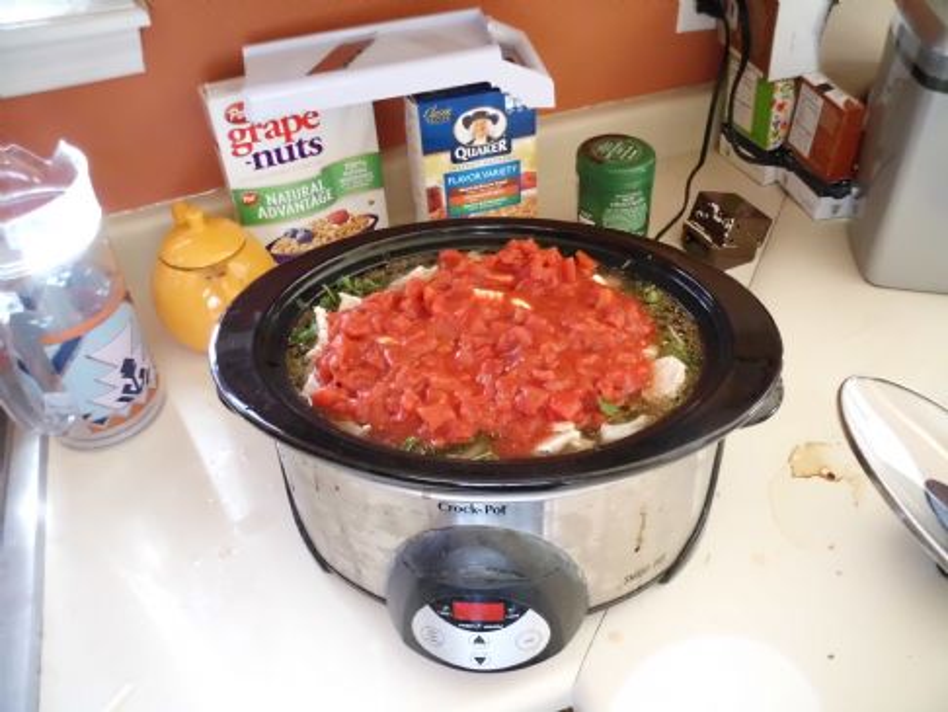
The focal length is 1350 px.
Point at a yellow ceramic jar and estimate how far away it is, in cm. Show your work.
Location: (203, 272)
Opposite edges: (178, 340), (223, 219)
Size in pixels = √((223 - 178)² + (340 - 219)²) = 129 px
Actual size ≈ 12.6 cm
Distance from the camera = focal length × actual size / size in pixels = 1350 × 12.6 / 129 = 131.9 cm
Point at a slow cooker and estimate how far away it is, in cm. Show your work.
Location: (512, 512)
Opposite edges: (281, 461), (773, 410)
Size in pixels = √((773 - 281)² + (461 - 410)²) = 495 px
Actual size ≈ 38.6 cm
Distance from the camera = focal length × actual size / size in pixels = 1350 × 38.6 / 495 = 105.3 cm
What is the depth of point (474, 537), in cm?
103.3
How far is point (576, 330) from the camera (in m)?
1.149
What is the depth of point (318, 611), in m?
1.156
